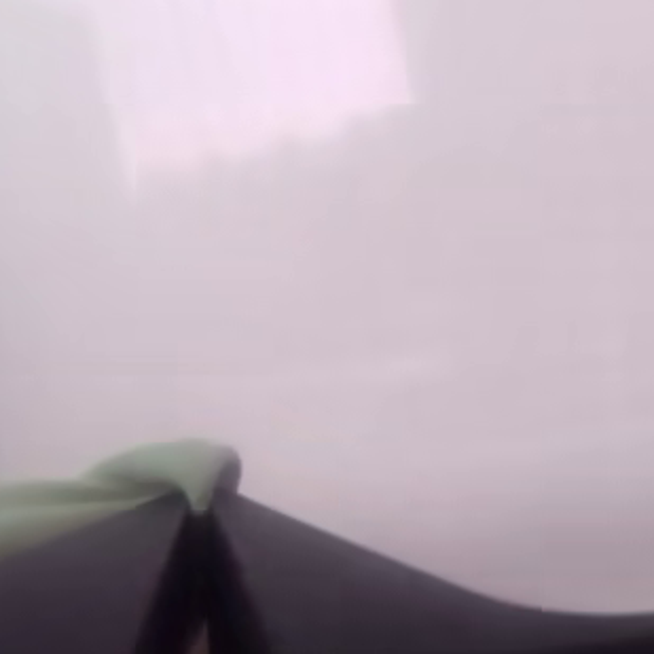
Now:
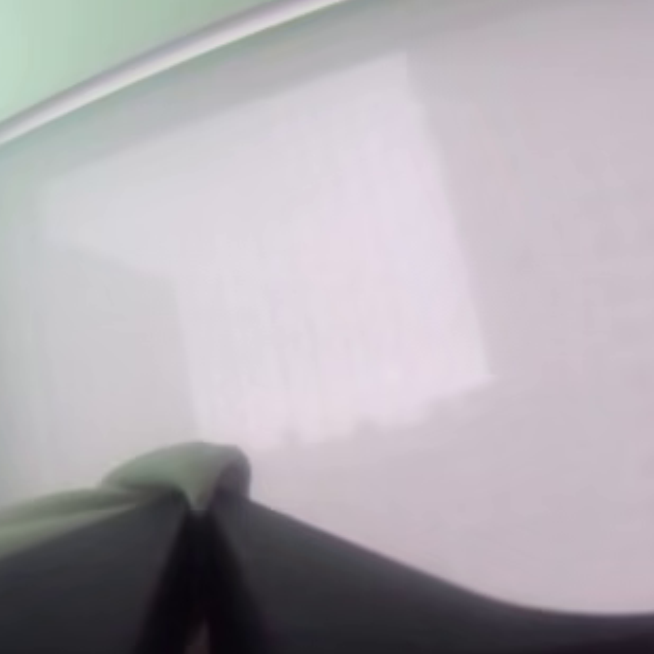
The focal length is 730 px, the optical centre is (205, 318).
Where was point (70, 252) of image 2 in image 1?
out of view
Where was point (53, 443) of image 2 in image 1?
out of view
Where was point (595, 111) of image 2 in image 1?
out of view
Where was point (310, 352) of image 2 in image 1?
out of view
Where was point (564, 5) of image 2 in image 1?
out of view
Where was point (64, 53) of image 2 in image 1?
out of view
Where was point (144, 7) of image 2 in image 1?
out of view
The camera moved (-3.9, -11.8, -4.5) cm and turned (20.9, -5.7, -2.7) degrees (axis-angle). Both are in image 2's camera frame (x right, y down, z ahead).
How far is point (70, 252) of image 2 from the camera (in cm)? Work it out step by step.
In image 1: out of view, so can't triangulate
Depth by eye ≈ 93.4 cm
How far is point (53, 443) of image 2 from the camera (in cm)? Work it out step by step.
In image 1: out of view, so can't triangulate
Depth by eye ≈ 92.9 cm
